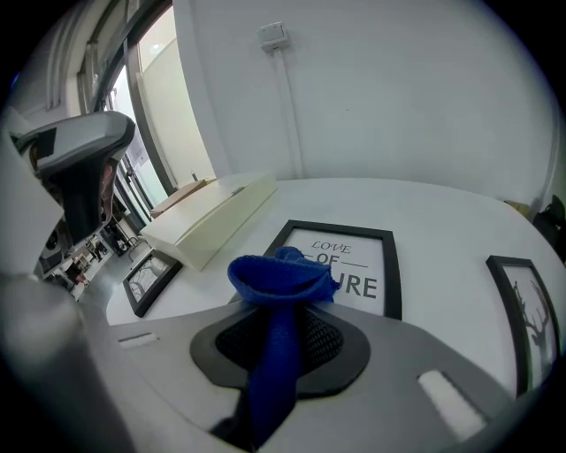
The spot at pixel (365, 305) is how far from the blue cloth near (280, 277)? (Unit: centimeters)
8.5 centimeters

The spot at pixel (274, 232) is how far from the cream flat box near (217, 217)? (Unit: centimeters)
9.9 centimeters

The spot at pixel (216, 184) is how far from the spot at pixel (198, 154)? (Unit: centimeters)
74.4 centimeters

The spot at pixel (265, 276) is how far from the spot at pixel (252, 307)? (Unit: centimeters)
2.3 centimeters

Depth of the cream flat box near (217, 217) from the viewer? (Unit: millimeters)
206 millimeters

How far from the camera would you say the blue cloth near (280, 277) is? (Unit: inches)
3.7 inches

